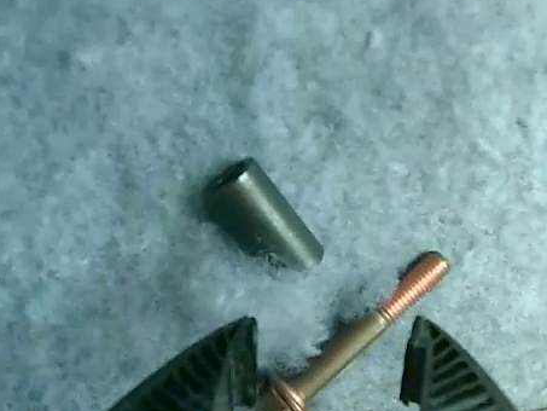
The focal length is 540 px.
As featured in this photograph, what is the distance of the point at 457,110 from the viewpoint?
171 mm

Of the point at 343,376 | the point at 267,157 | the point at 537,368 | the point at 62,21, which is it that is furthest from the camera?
the point at 537,368

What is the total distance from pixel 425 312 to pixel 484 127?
64 millimetres

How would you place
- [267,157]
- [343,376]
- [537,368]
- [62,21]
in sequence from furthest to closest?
[537,368], [343,376], [267,157], [62,21]

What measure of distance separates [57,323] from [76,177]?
40mm

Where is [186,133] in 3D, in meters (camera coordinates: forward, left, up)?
(0.149, 0.023, 0.019)

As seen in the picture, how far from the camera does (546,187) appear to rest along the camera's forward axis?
0.612 ft

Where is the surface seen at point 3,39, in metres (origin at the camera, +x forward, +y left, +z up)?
(0.134, 0.063, 0.039)

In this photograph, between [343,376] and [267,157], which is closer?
[267,157]

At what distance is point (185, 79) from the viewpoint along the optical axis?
14.7 centimetres

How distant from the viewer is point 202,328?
0.16 metres

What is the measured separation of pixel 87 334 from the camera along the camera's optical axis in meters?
0.15

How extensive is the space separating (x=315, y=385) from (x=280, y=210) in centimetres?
5.7

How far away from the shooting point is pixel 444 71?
0.17 metres

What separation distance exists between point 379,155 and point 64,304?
10.0cm

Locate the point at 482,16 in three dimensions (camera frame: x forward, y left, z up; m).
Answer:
(0.167, -0.064, 0.058)

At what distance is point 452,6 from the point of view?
0.16 meters

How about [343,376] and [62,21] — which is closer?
[62,21]

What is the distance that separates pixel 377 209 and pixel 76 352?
9.7 centimetres

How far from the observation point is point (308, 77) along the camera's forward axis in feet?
0.51

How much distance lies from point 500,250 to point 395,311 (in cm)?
4.7

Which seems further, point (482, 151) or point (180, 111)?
point (482, 151)

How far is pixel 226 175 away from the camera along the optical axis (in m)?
0.15
